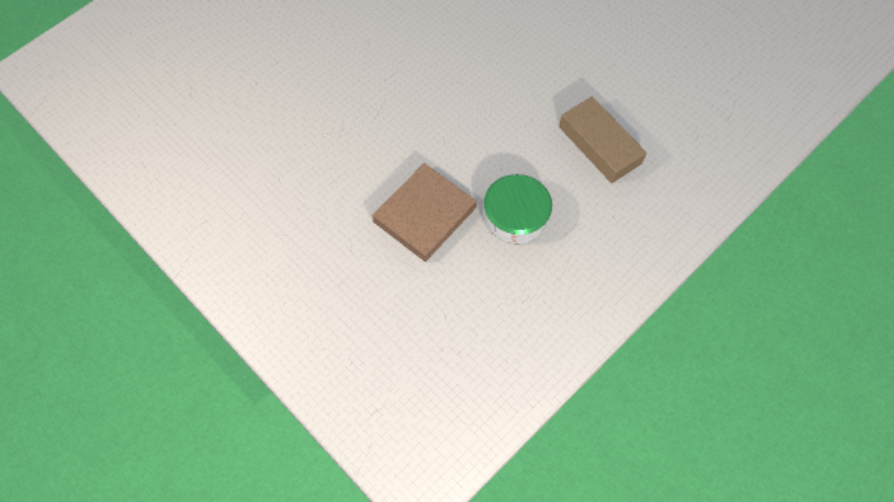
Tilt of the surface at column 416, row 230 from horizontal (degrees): 0
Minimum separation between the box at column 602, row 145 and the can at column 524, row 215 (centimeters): 8.7
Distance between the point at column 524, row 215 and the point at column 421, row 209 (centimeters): 12.8
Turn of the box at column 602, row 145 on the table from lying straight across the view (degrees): 54
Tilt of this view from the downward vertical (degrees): 25
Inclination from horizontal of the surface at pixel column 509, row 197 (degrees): 0
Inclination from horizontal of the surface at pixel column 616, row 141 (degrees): 0
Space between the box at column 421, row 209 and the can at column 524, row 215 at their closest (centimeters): 0.9
